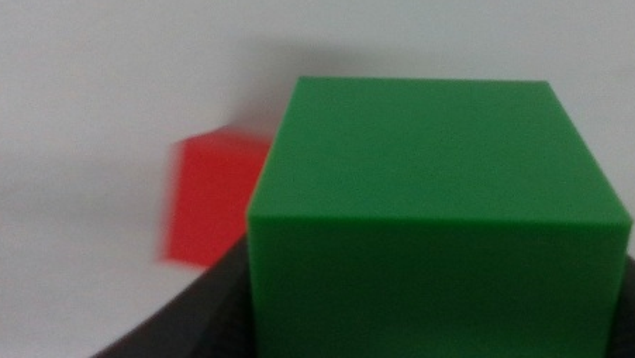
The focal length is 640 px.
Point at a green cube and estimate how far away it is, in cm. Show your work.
Pixel: (437, 219)
Opposite edges: (248, 217), (630, 217)
Size in the image = 630 − 248 = 382 px
Real size ≈ 5.6 cm
Depth = focal length × real size ÷ size in the image = 640 × 5.6 ÷ 382 = 9.4 cm
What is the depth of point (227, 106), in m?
0.299
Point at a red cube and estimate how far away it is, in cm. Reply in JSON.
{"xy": [211, 200], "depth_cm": 24.7}
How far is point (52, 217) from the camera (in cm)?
31.1
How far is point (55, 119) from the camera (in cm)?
30.7
